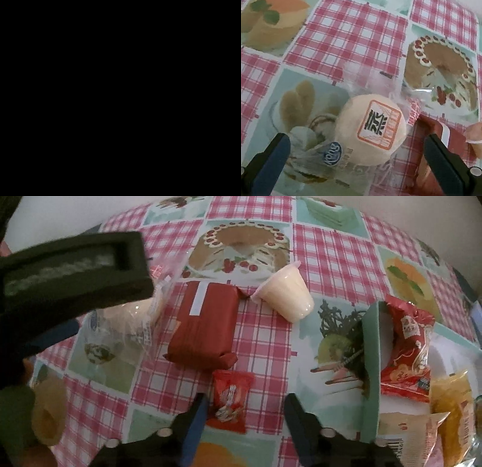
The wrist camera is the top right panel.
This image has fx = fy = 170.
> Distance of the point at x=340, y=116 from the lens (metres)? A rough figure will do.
0.12 metres
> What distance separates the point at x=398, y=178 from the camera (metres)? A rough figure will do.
0.15 metres
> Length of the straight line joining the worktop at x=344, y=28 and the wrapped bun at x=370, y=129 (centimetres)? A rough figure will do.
14 centimetres
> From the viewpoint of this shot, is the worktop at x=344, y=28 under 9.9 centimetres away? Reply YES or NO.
NO
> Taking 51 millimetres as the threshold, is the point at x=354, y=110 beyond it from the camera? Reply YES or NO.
YES
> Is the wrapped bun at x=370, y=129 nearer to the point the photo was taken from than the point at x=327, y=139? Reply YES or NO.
YES
